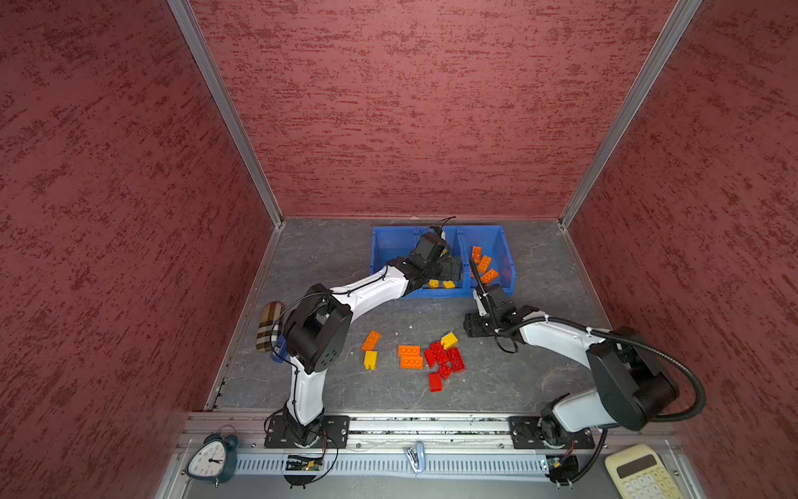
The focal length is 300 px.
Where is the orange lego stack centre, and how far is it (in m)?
(410, 356), 0.879 m
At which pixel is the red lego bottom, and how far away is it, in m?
(435, 383), 0.825 m
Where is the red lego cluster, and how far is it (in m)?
(449, 360), 0.863 m
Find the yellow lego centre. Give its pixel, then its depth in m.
(449, 341), 0.891 m
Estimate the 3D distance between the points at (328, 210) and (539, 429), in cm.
102.5
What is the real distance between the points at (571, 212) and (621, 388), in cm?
92.8
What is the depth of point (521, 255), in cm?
112.4
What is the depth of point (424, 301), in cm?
100.4
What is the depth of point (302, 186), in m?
1.152
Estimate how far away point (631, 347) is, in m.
0.494
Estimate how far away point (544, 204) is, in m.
1.215
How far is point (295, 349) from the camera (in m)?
0.523
